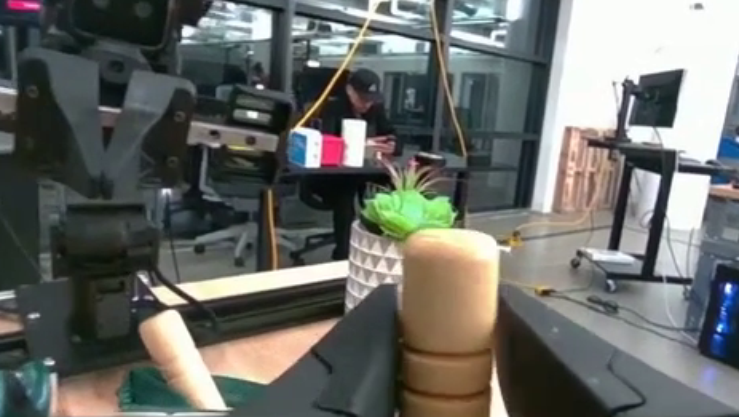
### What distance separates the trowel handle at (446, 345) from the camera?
Close to 9 cm.

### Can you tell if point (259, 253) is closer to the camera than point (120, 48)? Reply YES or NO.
NO

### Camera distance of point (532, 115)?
I'd say 545 cm.

